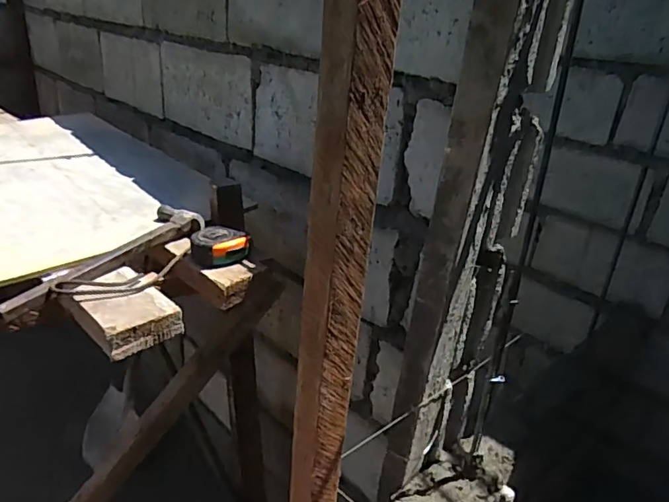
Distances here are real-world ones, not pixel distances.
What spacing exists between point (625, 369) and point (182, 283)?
1317mm

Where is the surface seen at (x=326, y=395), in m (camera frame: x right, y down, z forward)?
(-0.008, 0.155, 0.535)

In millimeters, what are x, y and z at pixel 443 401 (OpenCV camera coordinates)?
(186, 258, 854)

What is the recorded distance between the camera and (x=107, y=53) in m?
1.556

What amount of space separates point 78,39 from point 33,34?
0.500 meters

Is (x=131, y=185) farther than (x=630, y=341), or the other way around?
(x=630, y=341)

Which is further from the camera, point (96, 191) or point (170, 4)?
point (170, 4)

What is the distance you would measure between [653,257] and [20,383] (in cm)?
184.3

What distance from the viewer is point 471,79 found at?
0.616 m

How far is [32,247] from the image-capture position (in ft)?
2.734

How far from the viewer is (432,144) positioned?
30.08 inches

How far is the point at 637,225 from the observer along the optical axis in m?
1.428

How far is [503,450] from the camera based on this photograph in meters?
0.966

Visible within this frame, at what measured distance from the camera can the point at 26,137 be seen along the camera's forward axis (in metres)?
1.299

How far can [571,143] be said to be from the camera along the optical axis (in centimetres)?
154.4

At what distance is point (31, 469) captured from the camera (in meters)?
1.488

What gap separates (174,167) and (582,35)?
3.987ft

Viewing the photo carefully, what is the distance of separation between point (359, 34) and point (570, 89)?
132.1 centimetres

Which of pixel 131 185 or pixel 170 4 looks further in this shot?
pixel 170 4

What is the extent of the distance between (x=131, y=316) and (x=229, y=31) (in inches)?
26.96

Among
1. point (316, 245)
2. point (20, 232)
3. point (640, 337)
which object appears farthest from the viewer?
point (640, 337)

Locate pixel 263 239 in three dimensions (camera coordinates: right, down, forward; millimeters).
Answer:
(-164, -27, 1154)

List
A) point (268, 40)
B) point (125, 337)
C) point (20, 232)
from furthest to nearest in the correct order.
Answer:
1. point (268, 40)
2. point (20, 232)
3. point (125, 337)
